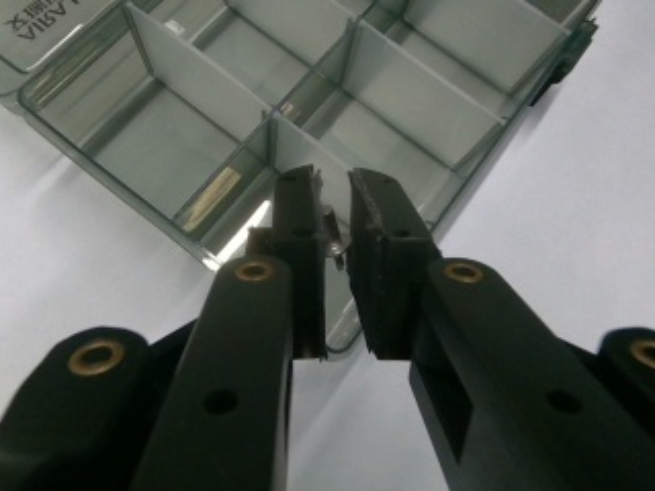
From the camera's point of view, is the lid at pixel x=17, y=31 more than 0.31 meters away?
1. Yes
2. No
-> 2
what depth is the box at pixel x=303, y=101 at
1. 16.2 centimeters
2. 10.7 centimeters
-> 1
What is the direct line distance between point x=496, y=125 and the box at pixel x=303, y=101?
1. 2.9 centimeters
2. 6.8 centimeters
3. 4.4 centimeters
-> 2
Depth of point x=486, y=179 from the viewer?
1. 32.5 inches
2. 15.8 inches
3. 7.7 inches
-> 3
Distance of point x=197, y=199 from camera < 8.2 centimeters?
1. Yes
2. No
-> 2
